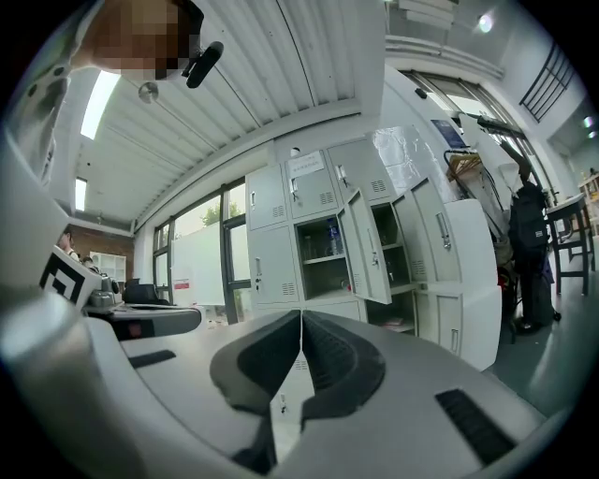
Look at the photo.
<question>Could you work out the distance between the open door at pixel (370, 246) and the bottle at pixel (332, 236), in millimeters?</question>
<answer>Roughly 323 mm.</answer>
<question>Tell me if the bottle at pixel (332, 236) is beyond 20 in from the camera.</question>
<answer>Yes</answer>
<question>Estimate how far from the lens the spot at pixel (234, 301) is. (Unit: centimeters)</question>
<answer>The camera is 173.6 cm from the spot at pixel (234, 301).</answer>
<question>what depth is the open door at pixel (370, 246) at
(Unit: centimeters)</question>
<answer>About 48.6 cm.</answer>
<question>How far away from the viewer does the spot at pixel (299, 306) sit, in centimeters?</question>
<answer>70.5 cm or so.</answer>
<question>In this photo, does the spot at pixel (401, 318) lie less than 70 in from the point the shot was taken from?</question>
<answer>Yes</answer>
